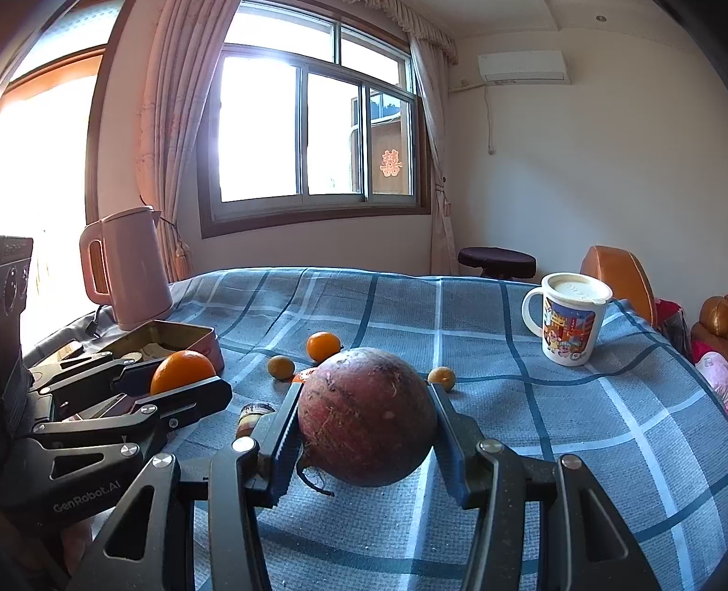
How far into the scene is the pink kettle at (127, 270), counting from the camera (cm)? Estimated at 40 cm.
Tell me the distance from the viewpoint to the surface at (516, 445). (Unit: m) Roughly 0.18 m.
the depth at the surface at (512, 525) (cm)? 4 cm.
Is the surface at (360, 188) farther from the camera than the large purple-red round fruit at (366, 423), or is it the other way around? The surface at (360, 188), I'd say.
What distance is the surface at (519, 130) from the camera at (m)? Looks like 1.83 m.
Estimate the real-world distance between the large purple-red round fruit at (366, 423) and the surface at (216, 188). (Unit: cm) roughly 138 cm
